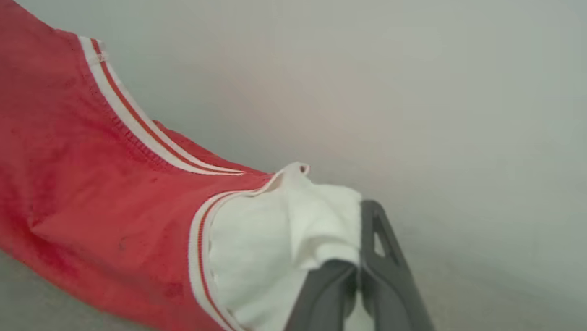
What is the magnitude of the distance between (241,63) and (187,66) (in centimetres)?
8.7

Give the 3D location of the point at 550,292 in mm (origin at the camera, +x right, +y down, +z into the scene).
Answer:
(338, 167, 401)

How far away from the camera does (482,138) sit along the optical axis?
36.2 cm

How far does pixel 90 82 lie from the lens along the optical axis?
0.284 metres

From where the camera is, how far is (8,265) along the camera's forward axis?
10.04 inches

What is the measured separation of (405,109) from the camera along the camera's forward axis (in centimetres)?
39.1

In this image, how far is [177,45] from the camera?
0.502 metres

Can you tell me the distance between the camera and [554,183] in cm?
34.3

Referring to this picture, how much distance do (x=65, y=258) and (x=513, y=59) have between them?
0.402 m

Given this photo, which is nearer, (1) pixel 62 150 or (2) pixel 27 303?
(2) pixel 27 303

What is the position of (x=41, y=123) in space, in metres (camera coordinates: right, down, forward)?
(-0.177, -0.029, 0.279)

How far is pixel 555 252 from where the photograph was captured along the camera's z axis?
1.236 feet

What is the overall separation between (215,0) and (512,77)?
343mm

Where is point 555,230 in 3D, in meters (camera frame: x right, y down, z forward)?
(0.310, 0.076, 0.365)

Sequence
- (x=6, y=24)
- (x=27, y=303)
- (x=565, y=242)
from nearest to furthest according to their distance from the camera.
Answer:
(x=27, y=303) < (x=6, y=24) < (x=565, y=242)

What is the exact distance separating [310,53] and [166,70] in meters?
0.225

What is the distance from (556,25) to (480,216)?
22.5 centimetres

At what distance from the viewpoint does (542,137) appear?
0.331 meters

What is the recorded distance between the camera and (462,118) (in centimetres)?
36.4

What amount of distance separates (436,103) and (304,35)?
0.547 ft

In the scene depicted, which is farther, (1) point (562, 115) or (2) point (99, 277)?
(1) point (562, 115)

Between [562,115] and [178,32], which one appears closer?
[562,115]

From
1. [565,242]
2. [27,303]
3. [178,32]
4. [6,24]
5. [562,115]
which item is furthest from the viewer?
[178,32]
